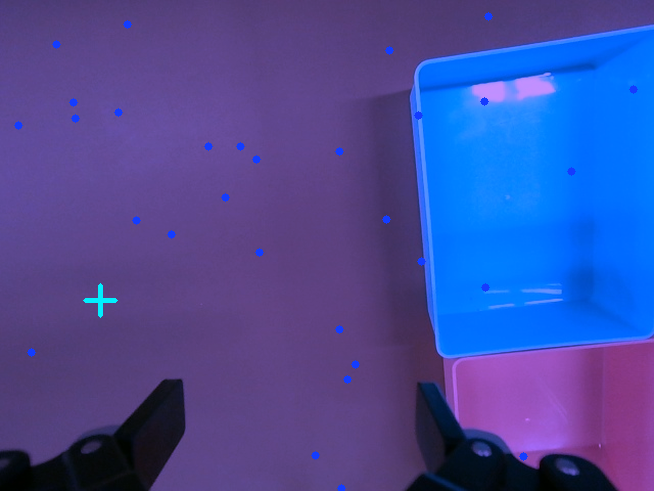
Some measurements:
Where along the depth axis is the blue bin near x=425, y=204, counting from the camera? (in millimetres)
419 millimeters

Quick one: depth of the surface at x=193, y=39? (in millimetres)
477 millimeters

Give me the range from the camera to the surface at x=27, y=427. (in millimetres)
604 millimeters

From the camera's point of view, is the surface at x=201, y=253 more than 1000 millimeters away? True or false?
false

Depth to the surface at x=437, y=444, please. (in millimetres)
118 millimeters

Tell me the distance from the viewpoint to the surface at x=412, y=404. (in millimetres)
571 millimeters

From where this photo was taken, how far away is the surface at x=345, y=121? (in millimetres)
490 millimeters

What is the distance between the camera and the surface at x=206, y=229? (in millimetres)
527 millimeters

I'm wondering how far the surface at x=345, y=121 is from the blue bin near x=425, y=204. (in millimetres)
155 millimeters

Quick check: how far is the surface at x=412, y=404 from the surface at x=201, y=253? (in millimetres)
368 millimeters

